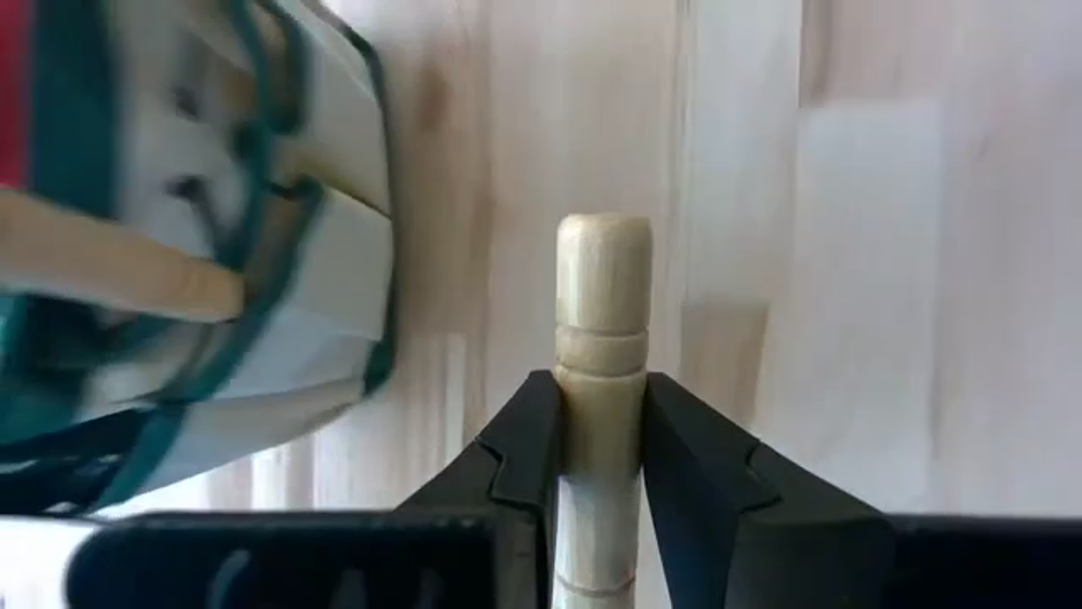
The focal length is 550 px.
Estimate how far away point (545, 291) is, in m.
0.225
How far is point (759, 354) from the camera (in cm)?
19.4
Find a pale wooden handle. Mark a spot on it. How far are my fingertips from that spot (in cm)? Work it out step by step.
Where the fingertips would meet: pixel (595, 404), depth ≈ 11.0 cm
Pale wooden handle: pixel (73, 256), depth ≈ 10.7 cm
Ahead = object depth - fingertip depth = 10.7 - 11.0 = -0.3 cm
Right of the fingertips ≈ -10.3 cm
Down from the fingertips ≈ -2.9 cm
Distance = sqrt(ahead^2 + right^2 + down^2) = sqrt((-0.3)^2 + (-10.3)^2 + (-2.9)^2) = 10.7 cm
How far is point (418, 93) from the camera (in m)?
0.250
